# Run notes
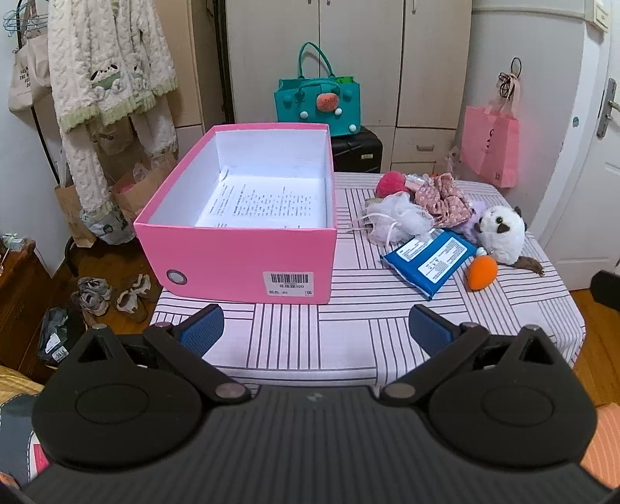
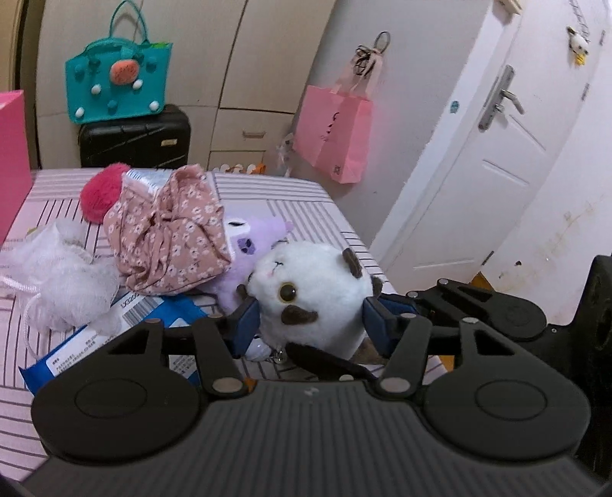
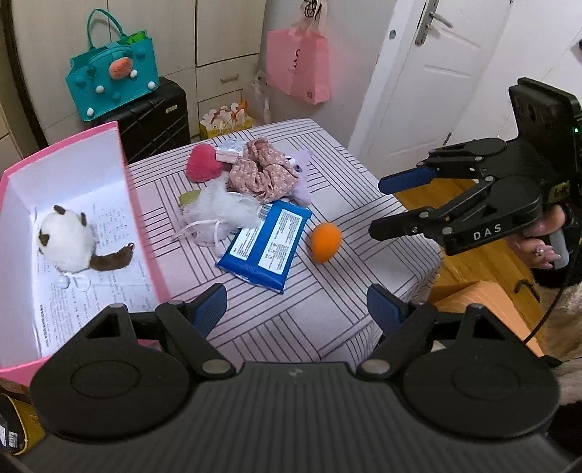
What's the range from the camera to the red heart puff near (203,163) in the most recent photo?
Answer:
37.7 cm
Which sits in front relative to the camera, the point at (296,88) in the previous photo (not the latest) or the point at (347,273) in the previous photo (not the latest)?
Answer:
The point at (347,273) in the previous photo (not the latest)
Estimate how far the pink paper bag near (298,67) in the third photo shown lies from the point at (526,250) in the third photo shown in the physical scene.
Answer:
99.3 cm
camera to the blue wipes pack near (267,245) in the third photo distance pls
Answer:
33.0 cm
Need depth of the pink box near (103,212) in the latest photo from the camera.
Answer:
32.6 cm
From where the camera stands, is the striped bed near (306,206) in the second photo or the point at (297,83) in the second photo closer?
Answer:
The striped bed near (306,206) in the second photo
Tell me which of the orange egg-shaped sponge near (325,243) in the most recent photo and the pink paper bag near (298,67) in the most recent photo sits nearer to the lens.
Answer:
The orange egg-shaped sponge
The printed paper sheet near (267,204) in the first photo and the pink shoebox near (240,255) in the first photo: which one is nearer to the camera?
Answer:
The pink shoebox
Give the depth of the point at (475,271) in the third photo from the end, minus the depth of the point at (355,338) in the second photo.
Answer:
17.2 cm
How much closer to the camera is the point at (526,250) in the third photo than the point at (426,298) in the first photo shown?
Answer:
16.5 cm
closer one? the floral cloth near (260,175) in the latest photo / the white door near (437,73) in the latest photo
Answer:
The floral cloth
